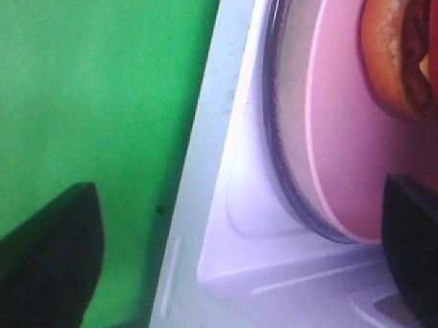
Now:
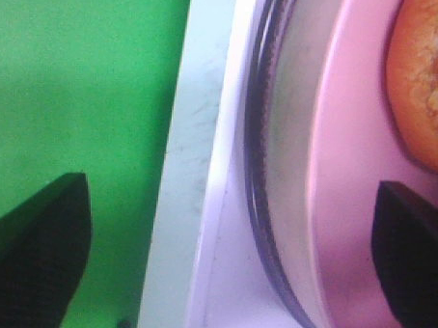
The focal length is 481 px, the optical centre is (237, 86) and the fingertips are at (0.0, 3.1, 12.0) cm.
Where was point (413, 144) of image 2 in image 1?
[377, 82]
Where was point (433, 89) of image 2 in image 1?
[392, 38]
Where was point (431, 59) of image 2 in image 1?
[391, 16]
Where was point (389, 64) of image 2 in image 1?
[363, 21]
